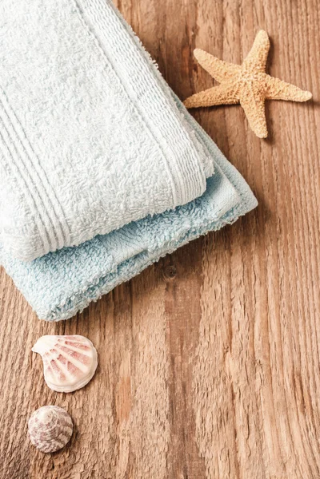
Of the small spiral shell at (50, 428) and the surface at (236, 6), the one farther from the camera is the surface at (236, 6).
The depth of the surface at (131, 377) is 60.6 centimetres.
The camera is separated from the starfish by 63.5 centimetres.
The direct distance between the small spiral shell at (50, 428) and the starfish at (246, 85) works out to 29.3 centimetres.
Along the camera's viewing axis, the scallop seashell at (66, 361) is 59.2 centimetres out.
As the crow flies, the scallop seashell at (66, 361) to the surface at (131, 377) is 5.0 centimetres.
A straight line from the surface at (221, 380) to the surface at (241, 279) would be 7.7 centimetres long.
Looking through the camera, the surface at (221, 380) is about 60.7 centimetres away.
